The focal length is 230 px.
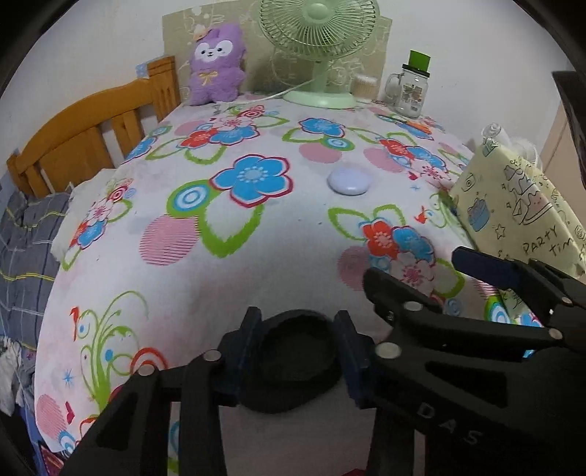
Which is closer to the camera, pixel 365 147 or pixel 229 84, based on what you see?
pixel 365 147

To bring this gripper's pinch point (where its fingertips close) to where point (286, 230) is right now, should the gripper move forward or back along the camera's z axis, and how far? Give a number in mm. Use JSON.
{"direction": "forward", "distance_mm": 45}

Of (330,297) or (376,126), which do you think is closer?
(330,297)

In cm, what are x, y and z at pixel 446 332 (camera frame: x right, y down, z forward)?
(5.2, 2.6, 6.2)

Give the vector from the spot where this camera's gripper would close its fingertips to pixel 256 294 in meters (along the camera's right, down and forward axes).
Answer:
(-0.025, -0.010, 0.011)

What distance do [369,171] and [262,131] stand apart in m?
0.17

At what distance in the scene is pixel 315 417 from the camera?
99 millimetres

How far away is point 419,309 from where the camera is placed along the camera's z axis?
2.93 inches

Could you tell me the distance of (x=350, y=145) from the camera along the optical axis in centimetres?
27.7

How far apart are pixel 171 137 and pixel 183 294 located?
294mm

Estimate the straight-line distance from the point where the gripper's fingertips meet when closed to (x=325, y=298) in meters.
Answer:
0.02

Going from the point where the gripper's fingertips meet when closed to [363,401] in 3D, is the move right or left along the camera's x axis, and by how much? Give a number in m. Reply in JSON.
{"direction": "right", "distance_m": 0.023}

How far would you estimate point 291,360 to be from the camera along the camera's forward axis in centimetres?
10.9

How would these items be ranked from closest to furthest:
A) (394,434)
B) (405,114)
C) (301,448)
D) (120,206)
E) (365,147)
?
(394,434) < (301,448) < (120,206) < (365,147) < (405,114)

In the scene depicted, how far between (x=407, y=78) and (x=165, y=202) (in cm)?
56.6

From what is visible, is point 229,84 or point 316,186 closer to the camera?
point 316,186

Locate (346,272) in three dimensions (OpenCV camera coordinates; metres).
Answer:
(0.035, 0.011, 0.155)

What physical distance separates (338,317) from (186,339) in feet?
0.30

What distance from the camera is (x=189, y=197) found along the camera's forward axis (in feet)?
0.64

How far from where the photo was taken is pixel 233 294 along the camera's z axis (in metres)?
0.14

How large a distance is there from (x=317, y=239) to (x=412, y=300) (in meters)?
0.10

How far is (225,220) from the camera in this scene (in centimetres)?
17.8

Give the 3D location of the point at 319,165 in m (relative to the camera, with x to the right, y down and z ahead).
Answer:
(0.026, -0.100, 0.236)

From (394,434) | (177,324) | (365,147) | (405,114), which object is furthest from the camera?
(405,114)

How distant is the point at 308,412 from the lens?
0.10 meters

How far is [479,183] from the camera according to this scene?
16.0 centimetres

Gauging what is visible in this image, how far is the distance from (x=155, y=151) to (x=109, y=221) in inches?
5.74
